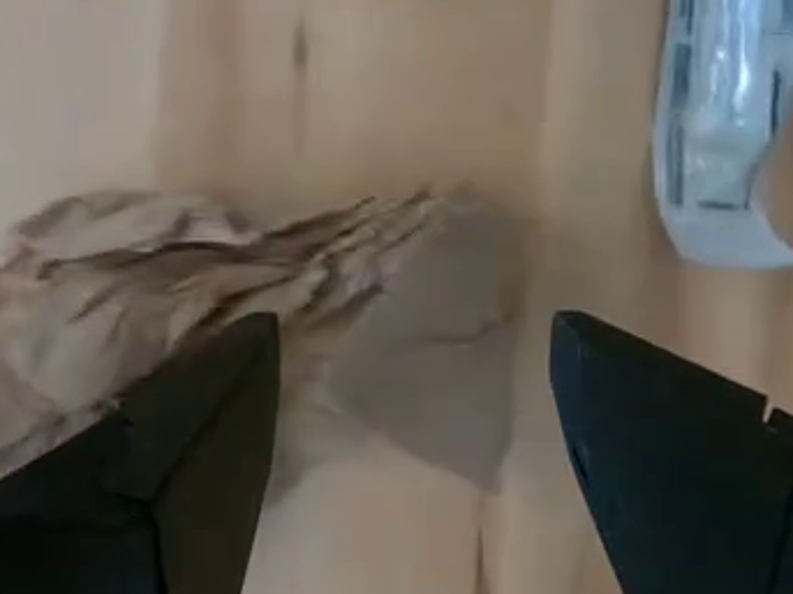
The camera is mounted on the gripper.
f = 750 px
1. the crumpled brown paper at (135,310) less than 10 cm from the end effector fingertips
Yes
